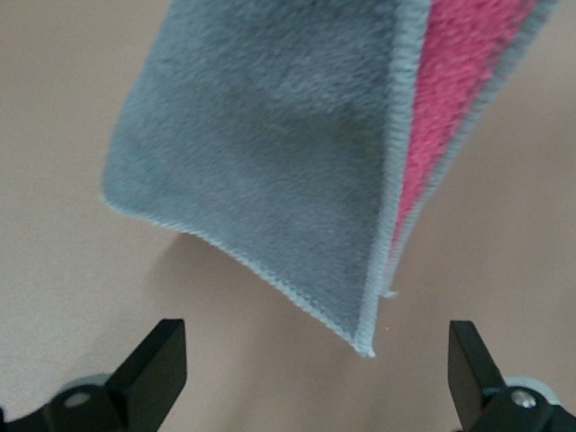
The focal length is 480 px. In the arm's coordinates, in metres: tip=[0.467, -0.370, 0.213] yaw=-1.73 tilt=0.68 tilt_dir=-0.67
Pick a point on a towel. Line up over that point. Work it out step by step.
Towel: at (321, 87)
Going straight down, the gripper lands at: (230, 373)
Offset right in the picture: about -0.023 m (measured in the arm's xy plane; from this camera angle, the point appears right of the landing spot)
Offset up in the picture: about 0.049 m
Picture right, in the arm's axes = (cos(yaw), sin(yaw)) = (cos(-1.73), sin(-1.73)) = (-0.159, -0.987)
Picture up, in the arm's axes = (-sin(yaw), cos(yaw)) = (0.987, -0.159)
Move = offset right * picture right + offset up * picture up = -0.023 * (-0.159, -0.987) + 0.049 * (0.987, -0.159) = (0.052, 0.015) m
New position = tip + move = (0.467, -0.370) + (0.052, 0.015) = (0.519, -0.355) m
Distance to move = sqrt(0.052^2 + 0.015^2) = 0.054 m
Lined up already (within 0.02 m)? 0.054 >= 0.02, so no
